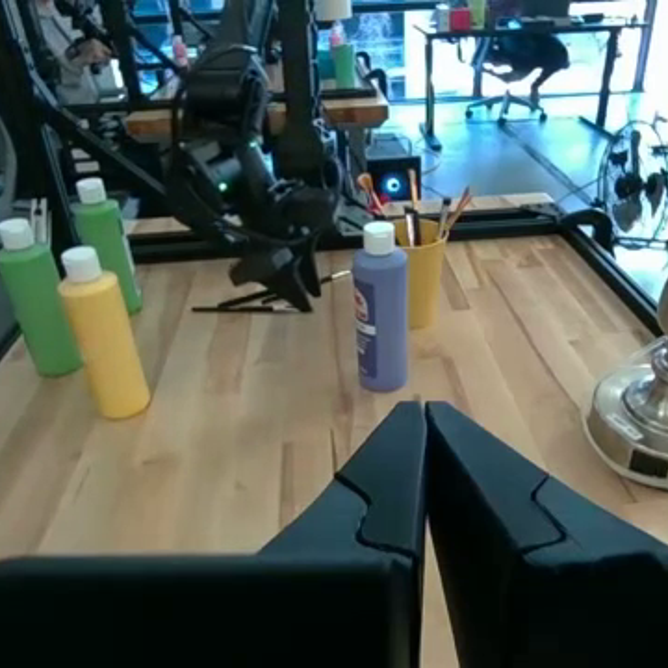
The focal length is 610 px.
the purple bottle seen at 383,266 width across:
1.8 inches
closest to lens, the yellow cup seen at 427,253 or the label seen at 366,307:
the label
